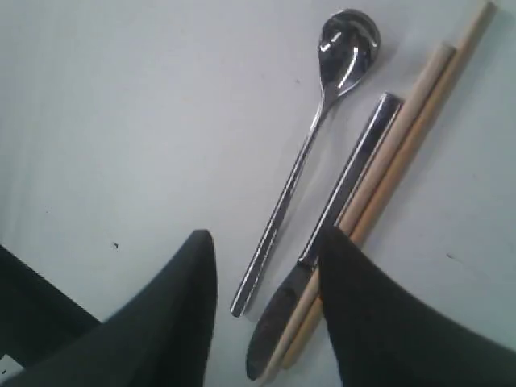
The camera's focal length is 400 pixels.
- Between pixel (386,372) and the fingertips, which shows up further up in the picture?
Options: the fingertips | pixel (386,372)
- the fingertips
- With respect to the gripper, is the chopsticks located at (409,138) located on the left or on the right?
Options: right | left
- right
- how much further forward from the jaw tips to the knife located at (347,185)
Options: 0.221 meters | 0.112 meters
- 0.112 meters
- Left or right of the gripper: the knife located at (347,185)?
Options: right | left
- right
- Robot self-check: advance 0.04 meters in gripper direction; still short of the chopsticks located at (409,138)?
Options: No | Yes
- Yes
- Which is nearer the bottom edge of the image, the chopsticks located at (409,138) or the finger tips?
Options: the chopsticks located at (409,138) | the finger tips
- the finger tips
